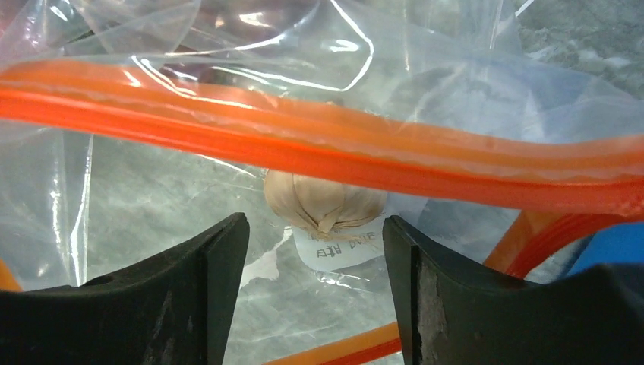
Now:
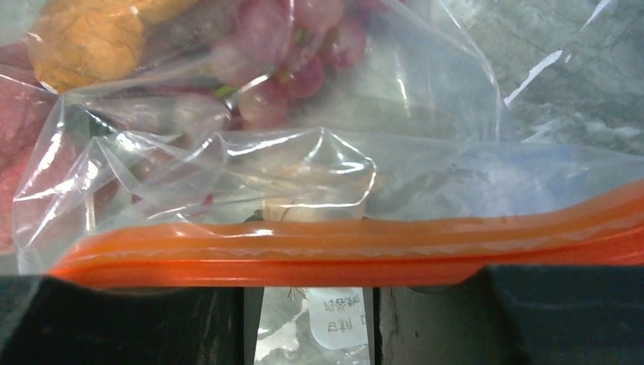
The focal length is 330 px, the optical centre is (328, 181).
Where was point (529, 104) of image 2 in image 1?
[526, 29]
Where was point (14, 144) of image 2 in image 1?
out of view
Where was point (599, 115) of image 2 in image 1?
[592, 44]
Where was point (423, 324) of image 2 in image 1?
on the gripper
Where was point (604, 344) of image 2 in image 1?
on the gripper
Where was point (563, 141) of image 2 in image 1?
[555, 69]
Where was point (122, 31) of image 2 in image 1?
out of view
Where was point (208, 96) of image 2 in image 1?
out of view
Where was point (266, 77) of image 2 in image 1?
out of view
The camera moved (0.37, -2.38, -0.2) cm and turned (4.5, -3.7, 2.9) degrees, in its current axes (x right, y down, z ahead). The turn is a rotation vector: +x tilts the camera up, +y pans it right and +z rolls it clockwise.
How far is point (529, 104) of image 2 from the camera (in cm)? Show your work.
Same point in image 1: (526, 29)
Lens distortion: small
Corrected for the turn = (526, 29) rotated by (-4.5, 3.7, -2.9) degrees = (541, 44)
Shift in y = 44 − 104 = -60 px
Pixels from centre = 44 − 181 = -137 px
Depth = (focal length × move down − pixels from centre × move ahead) / shift = (330 × (-2.38) − (-137) × (-0.2)) / (-60) = (-785.4 − 27.4) / (-60) = -812.8 / (-60) = 13.5 cm
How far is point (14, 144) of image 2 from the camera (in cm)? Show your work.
Same point in image 1: out of view, so can't triangulate
Depth ≈ 10.6 cm
